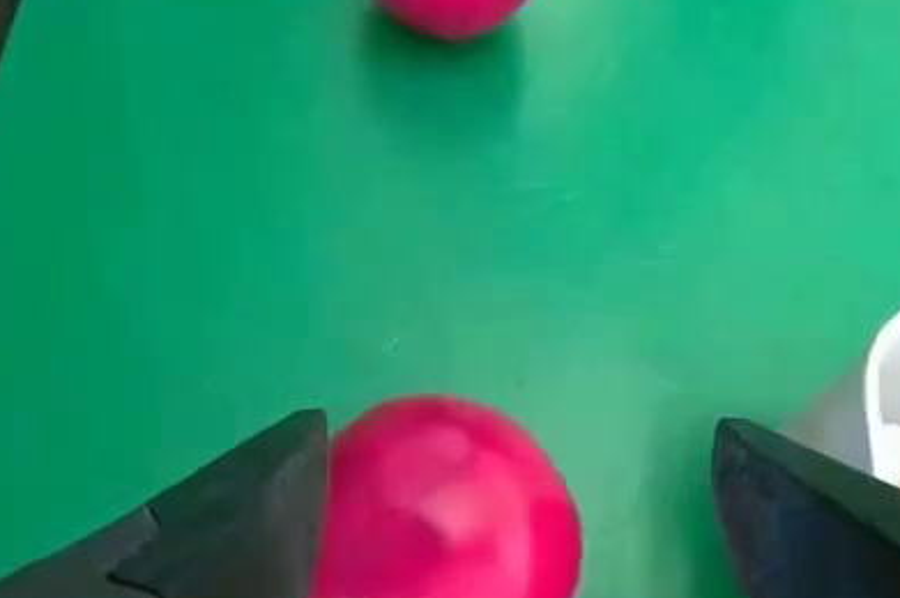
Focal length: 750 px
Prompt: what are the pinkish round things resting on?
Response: a green surface

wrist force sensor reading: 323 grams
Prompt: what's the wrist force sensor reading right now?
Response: it's reading 323 grams.

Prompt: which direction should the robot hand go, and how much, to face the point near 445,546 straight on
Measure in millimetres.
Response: 13 mm left and 41 mm down

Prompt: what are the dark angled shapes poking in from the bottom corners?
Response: they're the fingers of the gripper.

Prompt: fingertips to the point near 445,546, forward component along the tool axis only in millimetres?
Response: 29 mm

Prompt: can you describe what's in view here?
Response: two shiny pinkish-red round objects are on a smooth green surface, one near the bottom and one cut off at the top. dark gripper fingers come in from the bottom corners, with the lower round object between them. part of something white with a curved rim shows at the right edge.

